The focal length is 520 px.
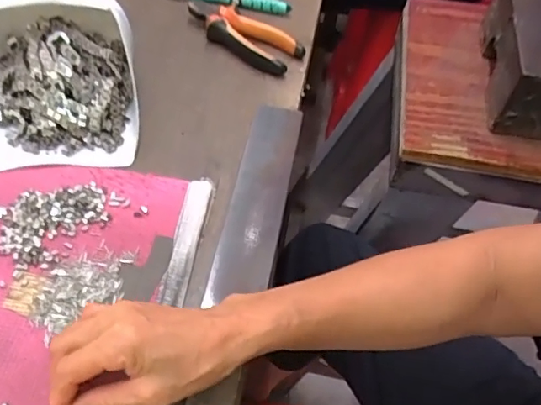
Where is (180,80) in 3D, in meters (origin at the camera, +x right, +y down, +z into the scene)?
(-0.100, -0.134, 0.583)

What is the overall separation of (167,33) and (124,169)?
0.215 meters

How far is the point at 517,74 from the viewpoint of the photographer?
0.605 m

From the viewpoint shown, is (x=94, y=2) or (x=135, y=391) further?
(x=94, y=2)

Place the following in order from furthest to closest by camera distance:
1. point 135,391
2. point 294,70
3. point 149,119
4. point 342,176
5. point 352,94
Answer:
point 352,94 → point 342,176 → point 294,70 → point 149,119 → point 135,391

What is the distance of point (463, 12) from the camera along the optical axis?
30.35 inches

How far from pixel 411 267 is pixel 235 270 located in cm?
13.8

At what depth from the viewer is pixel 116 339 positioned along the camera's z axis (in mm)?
299

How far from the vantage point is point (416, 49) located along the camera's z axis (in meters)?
0.715

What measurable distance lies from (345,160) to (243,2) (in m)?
0.420

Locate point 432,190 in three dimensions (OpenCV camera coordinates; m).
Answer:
(0.189, -0.013, 0.645)

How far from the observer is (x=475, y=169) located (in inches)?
23.91

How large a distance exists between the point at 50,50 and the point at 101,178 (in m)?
0.140

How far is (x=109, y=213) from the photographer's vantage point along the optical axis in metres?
0.450

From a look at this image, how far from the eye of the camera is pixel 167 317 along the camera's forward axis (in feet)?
1.056

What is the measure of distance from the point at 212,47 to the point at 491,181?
35.1 cm

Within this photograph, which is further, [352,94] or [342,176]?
[352,94]

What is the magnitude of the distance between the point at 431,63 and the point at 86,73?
42.6 cm

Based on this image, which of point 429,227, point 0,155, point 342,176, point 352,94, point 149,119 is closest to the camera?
point 0,155

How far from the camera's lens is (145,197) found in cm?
46.5

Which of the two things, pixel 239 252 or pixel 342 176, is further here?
pixel 342 176

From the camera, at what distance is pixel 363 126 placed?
94.4cm

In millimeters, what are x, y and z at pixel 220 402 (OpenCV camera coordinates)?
(-37, 147, 371)
